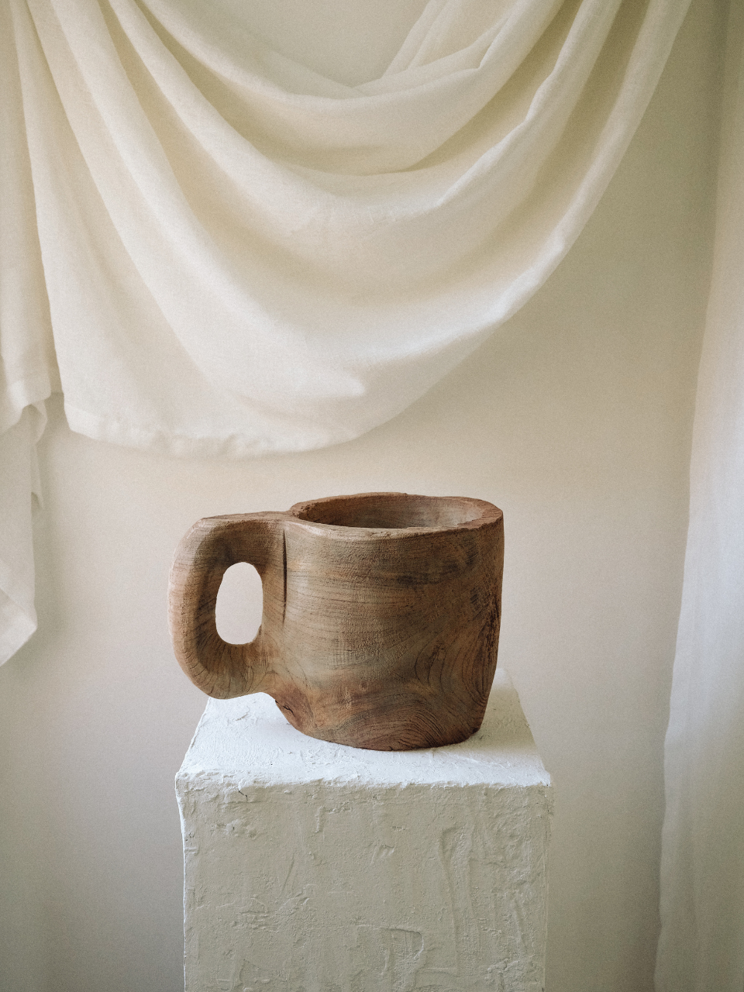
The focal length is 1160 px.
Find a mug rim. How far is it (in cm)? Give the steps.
Pixel: (396, 528)
Endpoints: (287, 512), (501, 514)
Size in the image = √((501 - 287)² + (514 - 512)²) = 214 px
True size ≈ 12.6 cm
Depth = focal length · true size / size in the image = 1160 · 12.6 / 214 = 68.3 cm
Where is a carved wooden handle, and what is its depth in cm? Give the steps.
Pixel: (201, 601)
Endpoints: (209, 694), (227, 517)
Size in the image = √((227 - 209)² + (694 - 517)²) = 178 px
True size ≈ 9.6 cm
Depth = focal length · true size / size in the image = 1160 · 9.6 / 178 = 62.6 cm
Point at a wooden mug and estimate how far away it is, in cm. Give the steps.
Pixel: (353, 615)
Endpoints: (169, 601), (496, 624)
Size in the image = √((496 - 169)² + (624 - 601)²) = 328 px
True size ≈ 17.6 cm
Depth = focal length · true size / size in the image = 1160 · 17.6 / 328 = 62.2 cm
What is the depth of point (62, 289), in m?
0.779
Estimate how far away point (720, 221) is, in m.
0.825
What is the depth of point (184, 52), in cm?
77.3
